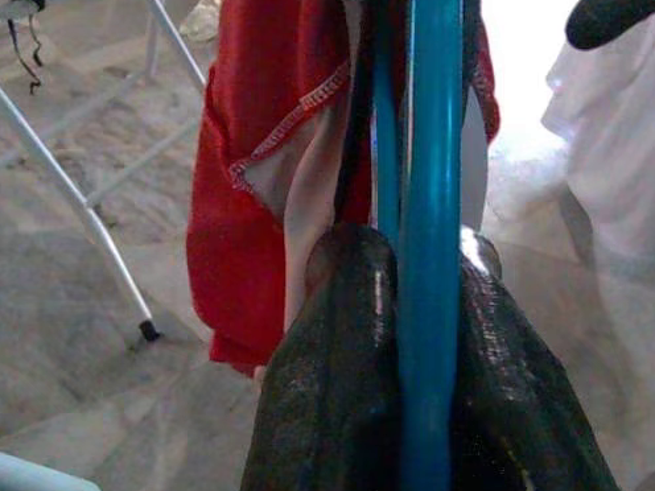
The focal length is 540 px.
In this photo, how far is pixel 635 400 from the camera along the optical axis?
0.82m

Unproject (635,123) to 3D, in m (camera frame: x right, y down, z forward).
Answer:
(0.513, -0.203, 0.852)

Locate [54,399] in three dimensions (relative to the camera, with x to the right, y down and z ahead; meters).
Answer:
(-0.412, 0.232, 0.846)

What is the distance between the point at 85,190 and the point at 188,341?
1.391ft

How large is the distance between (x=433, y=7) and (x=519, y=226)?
3.452 ft

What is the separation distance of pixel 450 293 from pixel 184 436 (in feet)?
2.70

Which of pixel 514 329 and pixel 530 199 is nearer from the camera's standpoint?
pixel 514 329

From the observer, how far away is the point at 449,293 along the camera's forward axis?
2.42 inches

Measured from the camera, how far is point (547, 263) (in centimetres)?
99.1

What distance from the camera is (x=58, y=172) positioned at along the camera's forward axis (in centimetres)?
86.6

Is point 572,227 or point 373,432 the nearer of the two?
point 373,432

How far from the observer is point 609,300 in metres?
0.94

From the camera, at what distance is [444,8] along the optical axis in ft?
0.22

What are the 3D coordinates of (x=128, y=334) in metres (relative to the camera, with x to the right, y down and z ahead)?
(-0.325, 0.145, 0.906)

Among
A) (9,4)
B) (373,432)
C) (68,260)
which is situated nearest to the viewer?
(373,432)

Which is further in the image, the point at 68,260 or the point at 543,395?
the point at 68,260

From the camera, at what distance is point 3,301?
94.8 cm

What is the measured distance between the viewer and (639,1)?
0.515 feet

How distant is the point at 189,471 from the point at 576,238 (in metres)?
0.80

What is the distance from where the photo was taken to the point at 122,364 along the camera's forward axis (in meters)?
0.88

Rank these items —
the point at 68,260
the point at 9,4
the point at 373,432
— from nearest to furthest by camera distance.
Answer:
the point at 373,432 < the point at 9,4 < the point at 68,260

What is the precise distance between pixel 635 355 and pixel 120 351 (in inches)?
33.34

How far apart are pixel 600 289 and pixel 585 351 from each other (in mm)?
142
